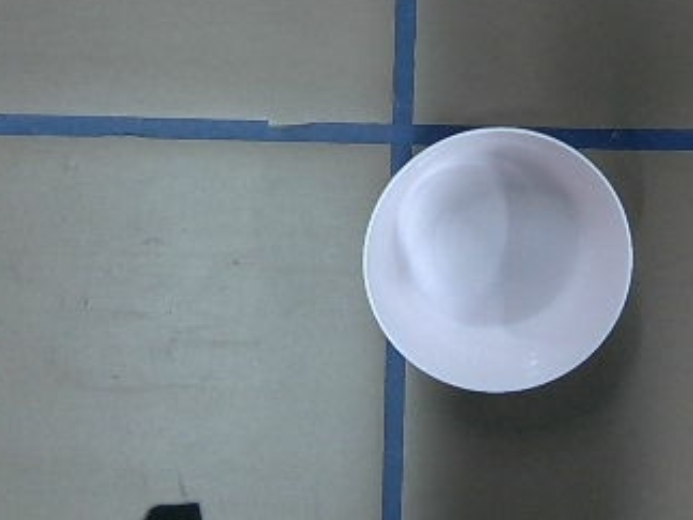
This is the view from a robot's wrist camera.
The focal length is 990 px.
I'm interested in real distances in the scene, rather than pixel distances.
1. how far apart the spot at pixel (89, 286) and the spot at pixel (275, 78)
13.7 centimeters
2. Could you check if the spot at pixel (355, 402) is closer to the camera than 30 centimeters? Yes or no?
no
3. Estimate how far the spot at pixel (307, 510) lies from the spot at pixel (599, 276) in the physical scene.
19.1 centimeters
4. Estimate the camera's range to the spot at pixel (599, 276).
45.4 centimeters
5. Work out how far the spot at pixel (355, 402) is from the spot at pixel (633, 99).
20.2 centimeters
